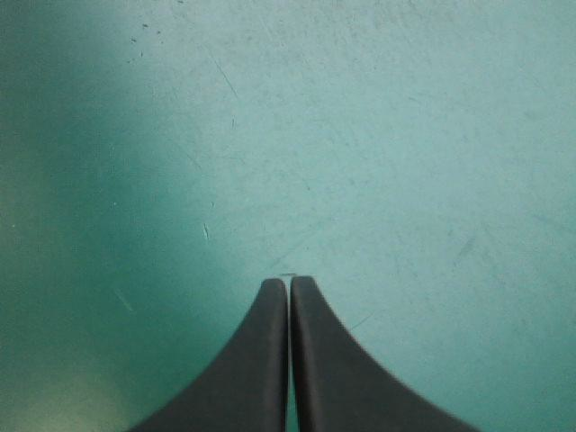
(1) How far away from the viewer does point (178, 416) sit? Give it in mm. Just the number.
Solution: 62
(2) Compute the depth of point (536, 284) in camera coordinates. Give it in mm. Just the number.
Solution: 218
(3) Point (280, 177) — depth? Give it in mm. Just the number.
Solution: 236
